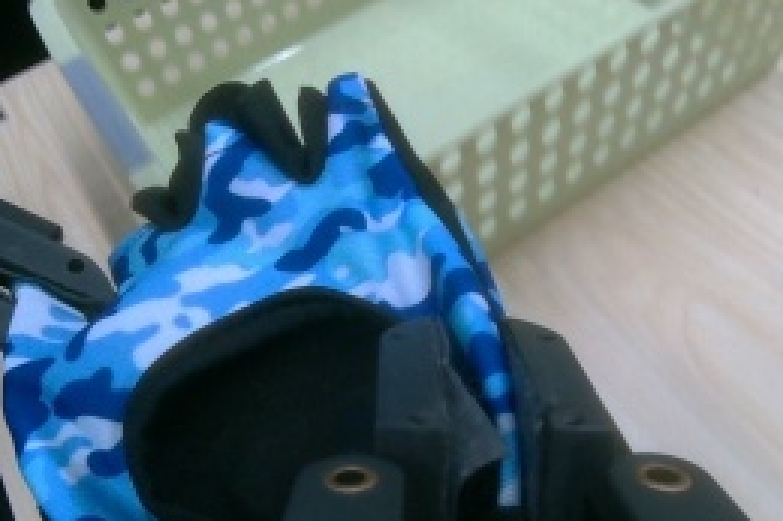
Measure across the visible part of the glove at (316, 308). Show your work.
Physical size ~ 7.0 cm
Opposite edges: (5, 386), (487, 266)
Size in the image = sqrt((487 - 5)**2 + (386 - 266)**2) = 497 px
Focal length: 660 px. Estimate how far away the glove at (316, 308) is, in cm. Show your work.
Depth = focal length * physical size / size in the image = 660 * 7.0 / 497 = 9.3 cm
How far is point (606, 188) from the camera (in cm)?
29.1
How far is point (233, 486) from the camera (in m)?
0.089
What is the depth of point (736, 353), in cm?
24.2
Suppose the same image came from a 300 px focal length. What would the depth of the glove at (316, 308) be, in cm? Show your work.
Depth = focal length * physical size / size in the image = 300 * 7.0 / 497 = 4.2 cm
